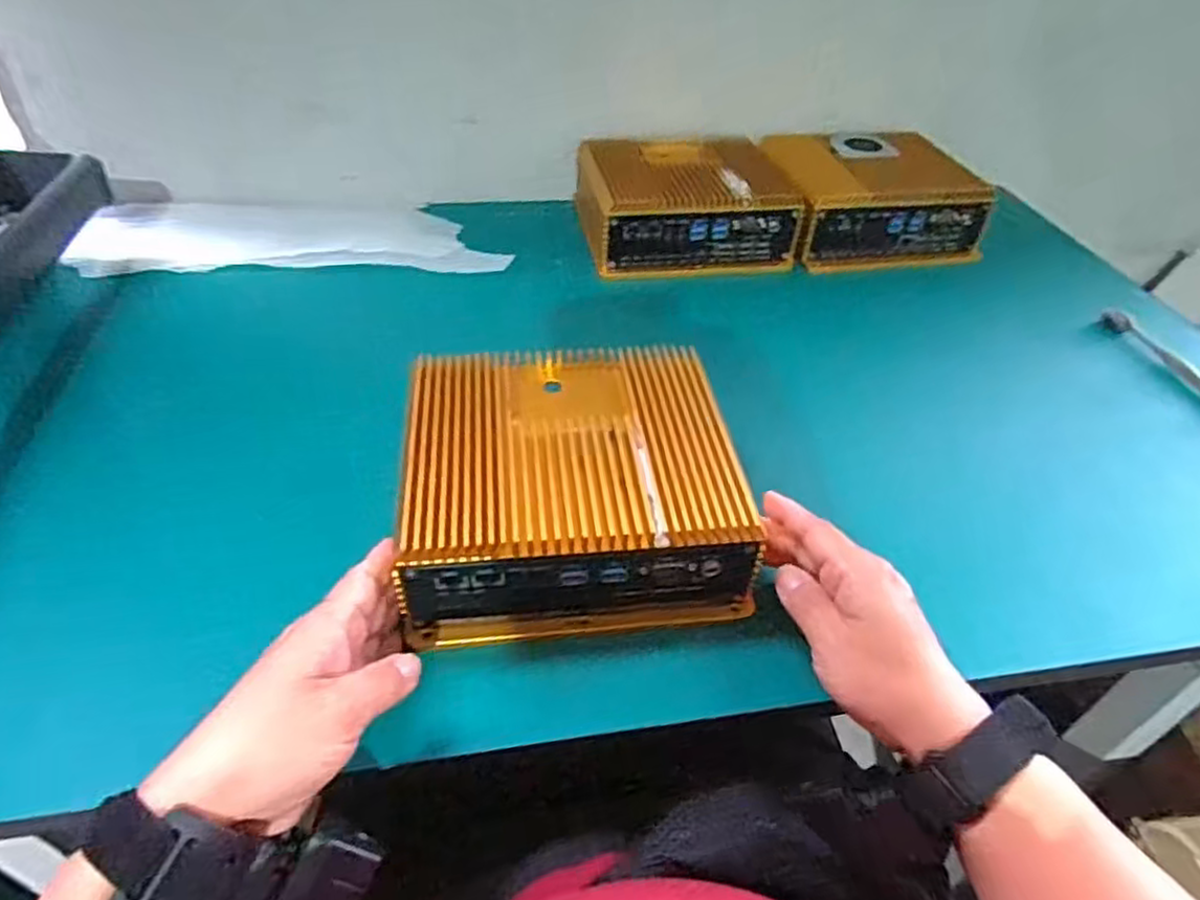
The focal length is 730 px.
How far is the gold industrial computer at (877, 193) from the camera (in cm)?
74.0
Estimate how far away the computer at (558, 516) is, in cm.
42.4
